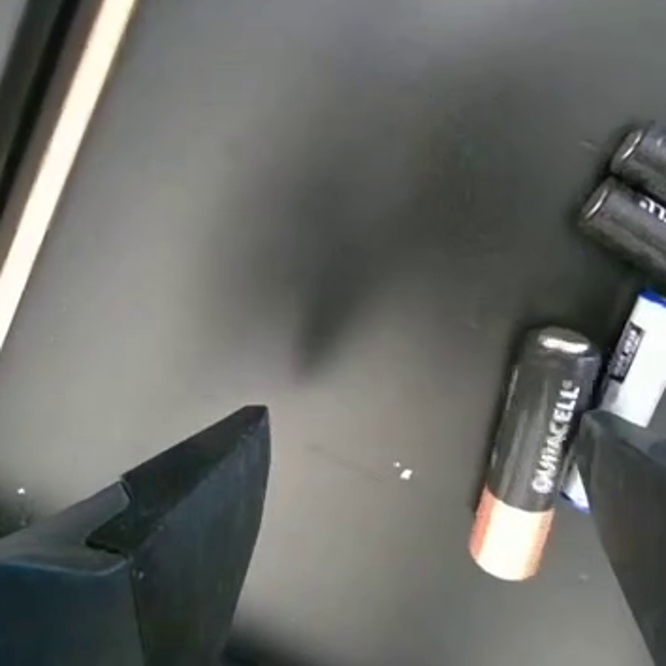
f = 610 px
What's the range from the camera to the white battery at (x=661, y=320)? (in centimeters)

about 10.3 centimeters

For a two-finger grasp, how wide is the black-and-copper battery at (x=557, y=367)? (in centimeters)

about 1.3 centimeters

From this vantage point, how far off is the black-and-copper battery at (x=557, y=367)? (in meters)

about 0.108 meters

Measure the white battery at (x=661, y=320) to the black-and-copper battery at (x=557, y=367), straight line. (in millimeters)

about 19 millimeters

